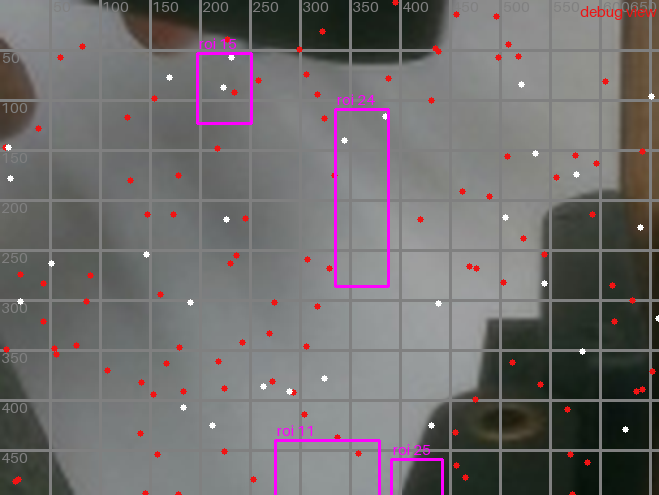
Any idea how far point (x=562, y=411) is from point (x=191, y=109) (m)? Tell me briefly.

Around 0.187 metres, point to point.

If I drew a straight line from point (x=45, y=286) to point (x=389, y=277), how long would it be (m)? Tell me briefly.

Around 0.086 metres, point to point.

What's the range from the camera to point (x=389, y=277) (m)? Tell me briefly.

Approximately 0.201 metres.

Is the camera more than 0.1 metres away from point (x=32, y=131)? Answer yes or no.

yes

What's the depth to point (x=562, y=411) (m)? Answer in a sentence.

The depth is 0.069 metres.

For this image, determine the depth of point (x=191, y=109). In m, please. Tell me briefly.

About 0.243 metres from the camera.

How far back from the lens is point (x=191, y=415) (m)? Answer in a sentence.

Point (x=191, y=415) sits about 0.209 metres away.

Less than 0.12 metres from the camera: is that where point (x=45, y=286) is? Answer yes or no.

no

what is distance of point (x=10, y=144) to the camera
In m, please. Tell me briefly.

0.264 metres, roughly.

